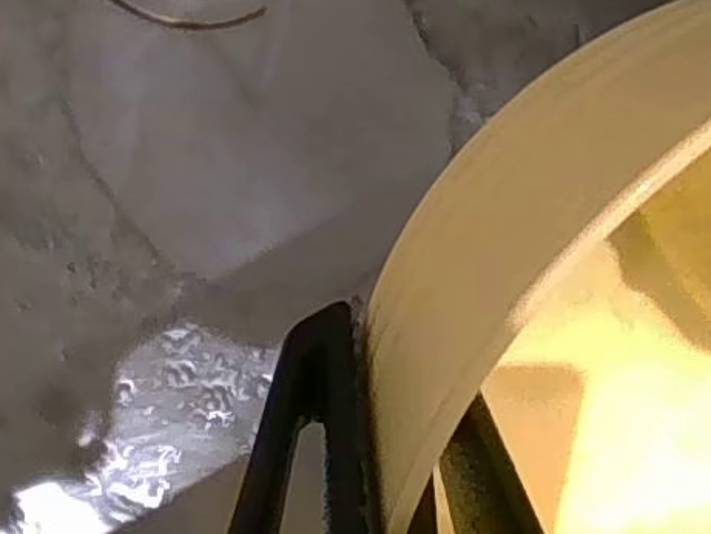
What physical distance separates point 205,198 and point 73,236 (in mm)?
56

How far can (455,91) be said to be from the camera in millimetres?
450

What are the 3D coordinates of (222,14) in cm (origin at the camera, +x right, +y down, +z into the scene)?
(-5.6, -10.5, 43.2)

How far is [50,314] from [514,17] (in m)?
0.239

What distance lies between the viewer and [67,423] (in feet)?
1.263

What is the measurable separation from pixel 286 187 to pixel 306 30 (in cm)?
6.8

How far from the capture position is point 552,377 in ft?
0.542

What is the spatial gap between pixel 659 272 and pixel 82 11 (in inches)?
12.54

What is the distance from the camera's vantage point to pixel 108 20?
1.381 feet

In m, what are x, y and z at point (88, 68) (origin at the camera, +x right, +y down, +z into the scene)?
(-0.110, -0.081, 0.416)

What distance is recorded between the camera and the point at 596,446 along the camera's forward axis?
0.168 meters

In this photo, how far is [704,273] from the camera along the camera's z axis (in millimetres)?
166

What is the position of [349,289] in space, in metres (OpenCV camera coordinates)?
(-0.003, 0.010, 0.423)

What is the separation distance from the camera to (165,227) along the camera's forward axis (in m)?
0.410

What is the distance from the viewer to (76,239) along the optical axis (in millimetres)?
401

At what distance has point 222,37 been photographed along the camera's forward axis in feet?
1.411

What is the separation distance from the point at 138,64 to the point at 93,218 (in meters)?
0.068
